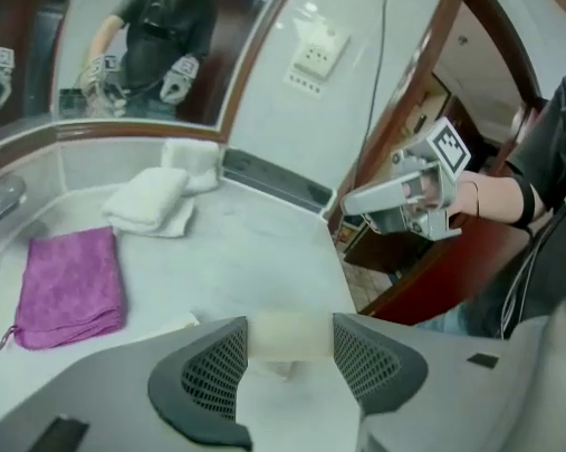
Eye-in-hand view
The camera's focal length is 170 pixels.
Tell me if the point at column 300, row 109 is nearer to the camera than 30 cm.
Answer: Nope.
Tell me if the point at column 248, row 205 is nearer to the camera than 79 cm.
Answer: Yep.
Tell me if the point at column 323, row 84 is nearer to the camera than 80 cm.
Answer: Yep.
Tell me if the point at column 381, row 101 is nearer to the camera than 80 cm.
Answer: Yep.
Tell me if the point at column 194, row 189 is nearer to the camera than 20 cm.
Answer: Nope.
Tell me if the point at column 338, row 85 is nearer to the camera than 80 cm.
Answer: Yep.
